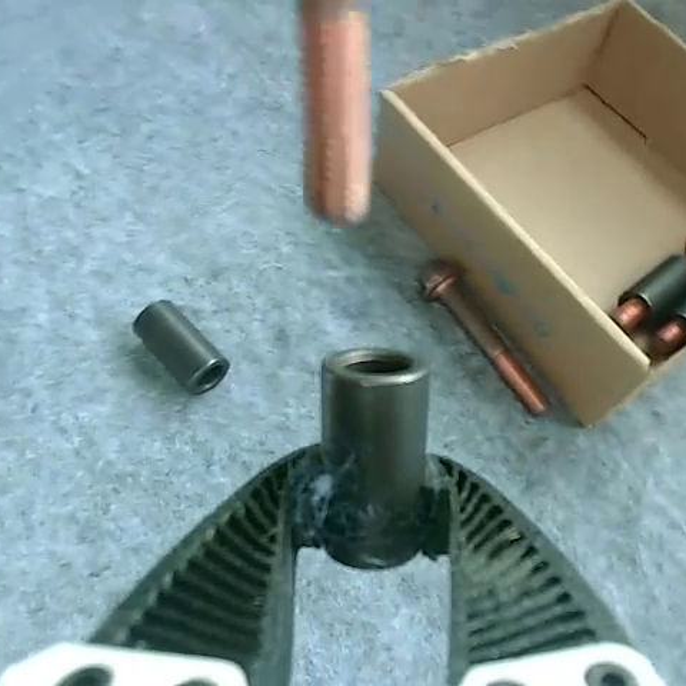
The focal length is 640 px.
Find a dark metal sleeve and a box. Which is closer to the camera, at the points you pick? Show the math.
Dark metal sleeve: pixel (163, 329), depth ≈ 23.3 cm
Box: pixel (555, 157), depth ≈ 32.8 cm
Comparison: 23.3 < 32.8
Closer to the camera: dark metal sleeve
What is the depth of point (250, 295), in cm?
26.2
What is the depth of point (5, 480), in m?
0.212
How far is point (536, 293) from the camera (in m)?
0.240
